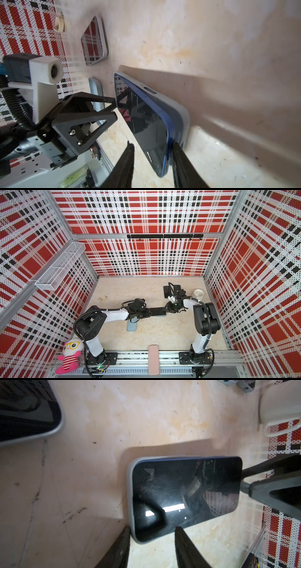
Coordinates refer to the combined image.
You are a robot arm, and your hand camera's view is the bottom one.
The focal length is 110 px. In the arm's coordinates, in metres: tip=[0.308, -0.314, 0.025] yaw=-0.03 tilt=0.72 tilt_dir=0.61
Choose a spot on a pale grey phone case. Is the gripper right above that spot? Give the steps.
Pale grey phone case: pixel (130, 493)
Going straight down, the gripper lands at: (150, 532)
Gap right in the image ~ -0.017 m
Gap up in the image ~ 0.036 m
Image right, in the arm's axes = (cos(yaw), sin(yaw)) = (cos(-0.03), sin(-0.03)) = (1.000, -0.030)
Image up, in the arm's axes = (-sin(yaw), cos(yaw)) = (0.030, 1.000)
Move = gap right * image right + gap up * image up = -0.017 * (1.000, -0.030) + 0.036 * (0.030, 1.000) = (-0.016, 0.037) m
Goal = tip + move = (0.308, -0.314) + (-0.016, 0.037) = (0.292, -0.277) m
Length of the move = sqrt((-0.016)**2 + 0.037**2) = 0.040 m
Lined up (within 0.02 m)? 0.040 >= 0.02, so no
